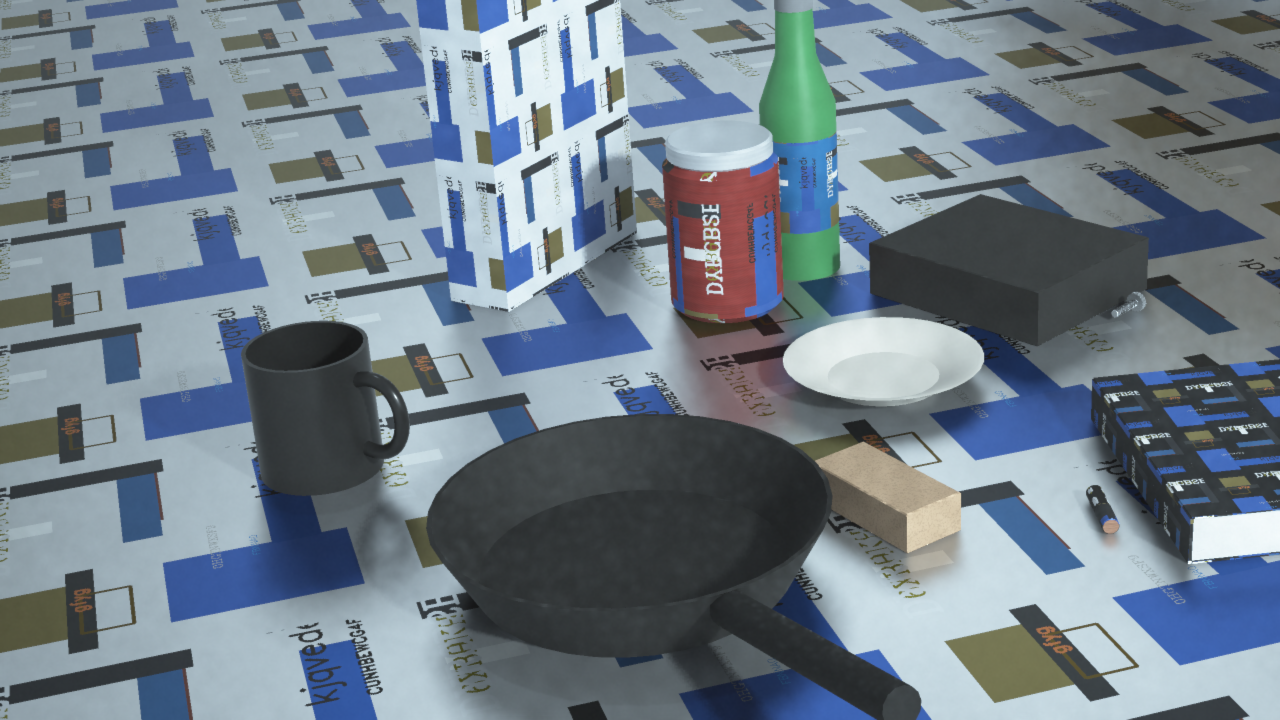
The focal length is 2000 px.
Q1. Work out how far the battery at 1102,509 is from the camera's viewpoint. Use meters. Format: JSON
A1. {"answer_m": 1.21}

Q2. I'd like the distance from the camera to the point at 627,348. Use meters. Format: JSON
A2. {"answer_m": 1.50}

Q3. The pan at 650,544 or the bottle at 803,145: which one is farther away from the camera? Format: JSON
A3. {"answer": "bottle"}

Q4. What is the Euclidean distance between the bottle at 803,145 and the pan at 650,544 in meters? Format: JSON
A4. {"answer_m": 0.45}

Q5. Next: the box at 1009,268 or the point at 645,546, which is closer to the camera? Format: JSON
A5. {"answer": "point at 645,546"}

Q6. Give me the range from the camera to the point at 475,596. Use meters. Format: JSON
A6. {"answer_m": 1.13}

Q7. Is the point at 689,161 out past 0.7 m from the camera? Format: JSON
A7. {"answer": true}

